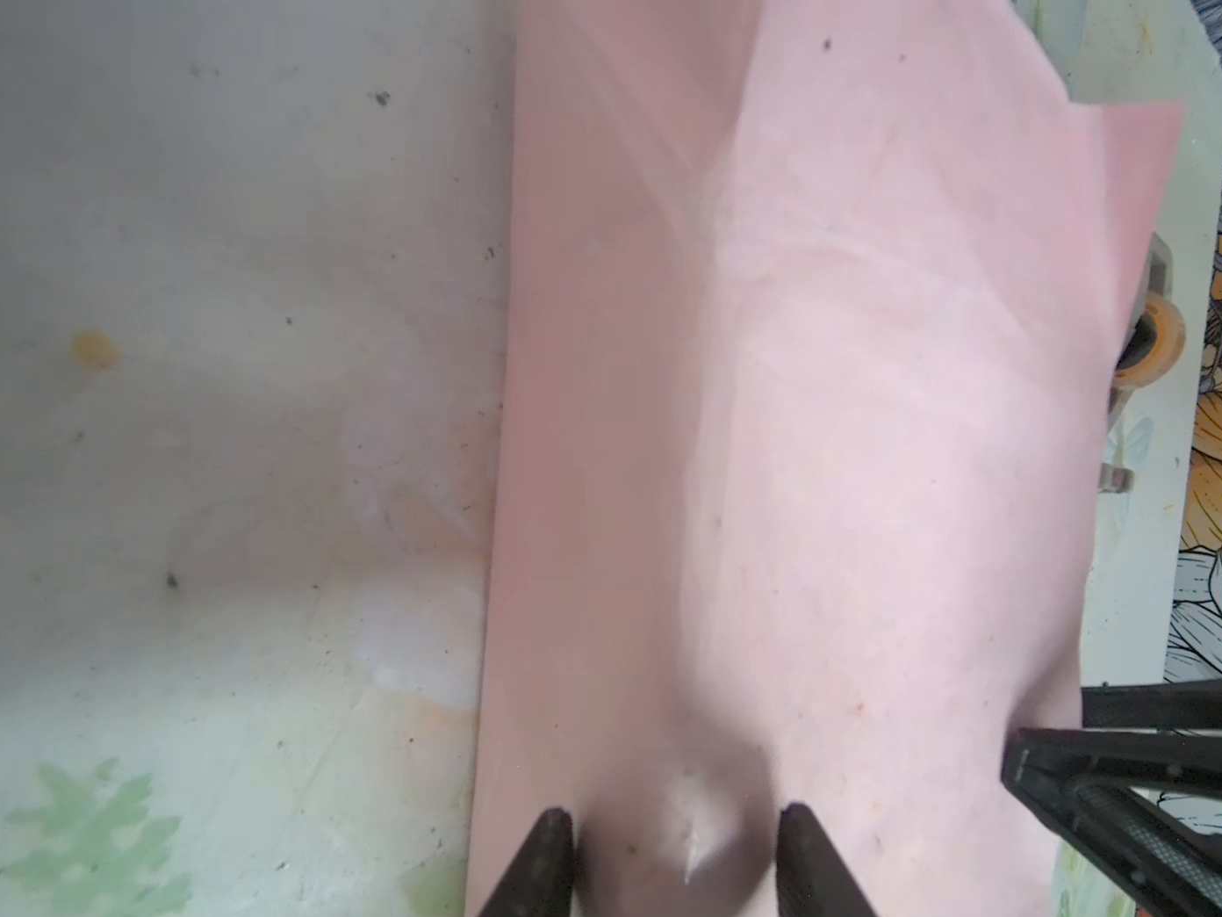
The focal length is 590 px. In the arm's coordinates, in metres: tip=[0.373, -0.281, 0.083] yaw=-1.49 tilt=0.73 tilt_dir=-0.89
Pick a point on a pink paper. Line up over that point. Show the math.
Pink paper: pixel (831, 225)
Going straight down, the gripper lands at: (673, 849)
Error right in the picture ≈ 0.017 m
Error up in the picture ≈ 0.088 m
Picture right, in the arm's axes = (cos(yaw), sin(yaw)) = (cos(-1.49), sin(-1.49)) = (0.081, -0.997)
Picture up, in the arm's axes = (-sin(yaw), cos(yaw)) = (0.997, 0.081)
Move = error right · picture right + error up · picture up = 0.017 · (0.081, -0.997) + 0.088 · (0.997, 0.081) = (0.089, -0.010) m
New position = tip + move = (0.373, -0.281) + (0.089, -0.010) = (0.462, -0.291) m
Length of the move = √(0.089² + (-0.010)²) = 0.090 m
Lined up before the move (within 0.02 m)? 0.090 ≥ 0.02, so no
